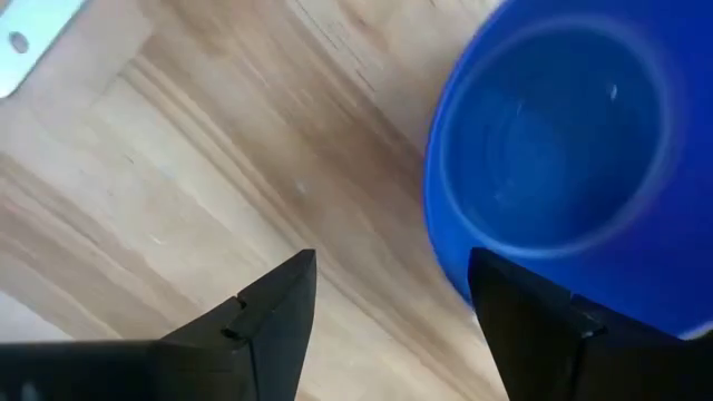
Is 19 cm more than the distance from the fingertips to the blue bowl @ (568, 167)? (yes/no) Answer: Yes
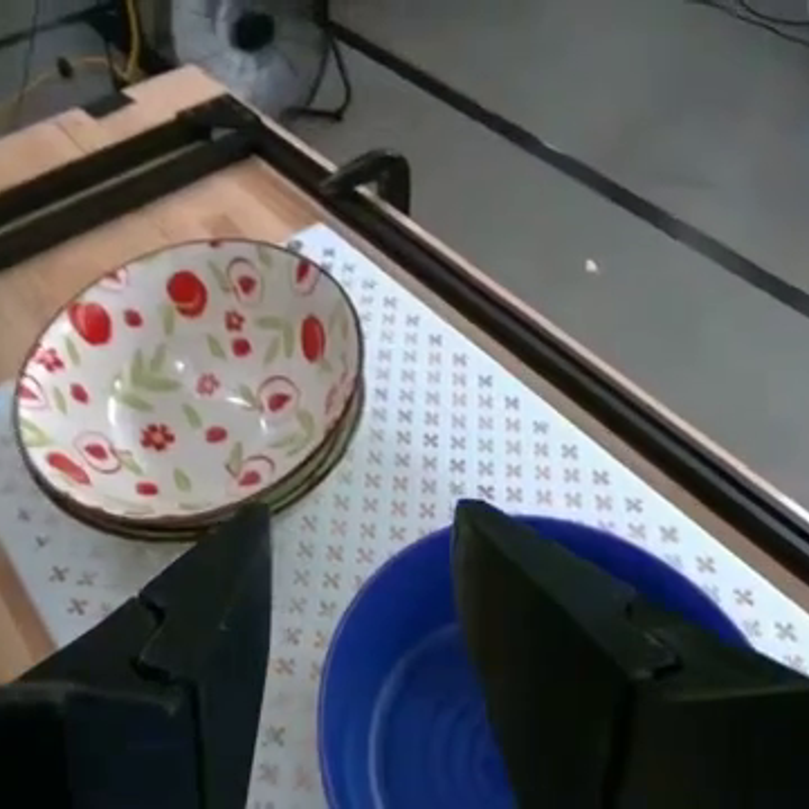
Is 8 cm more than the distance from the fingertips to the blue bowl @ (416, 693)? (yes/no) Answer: No
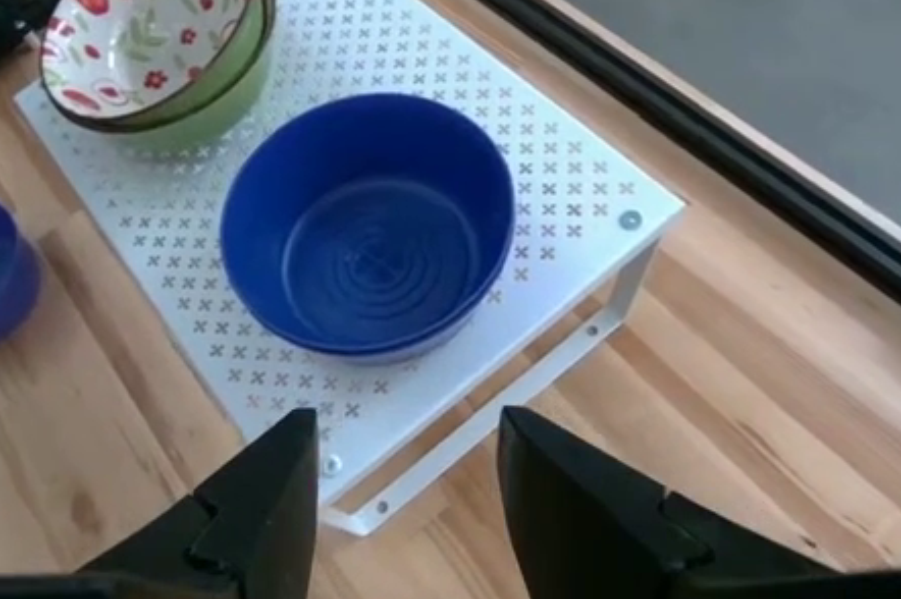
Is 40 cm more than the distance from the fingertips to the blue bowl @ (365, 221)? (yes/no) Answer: Yes
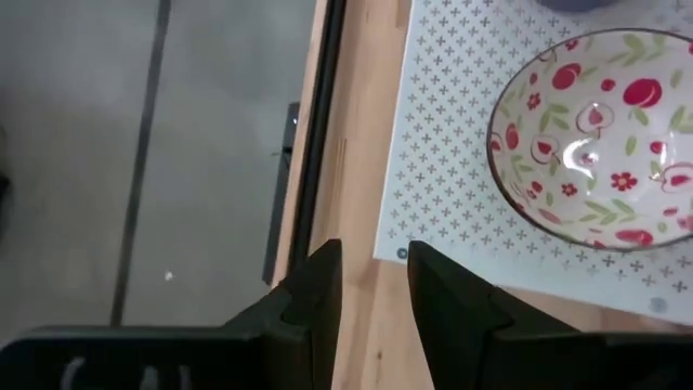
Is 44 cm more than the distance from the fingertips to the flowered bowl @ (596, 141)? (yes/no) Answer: Yes
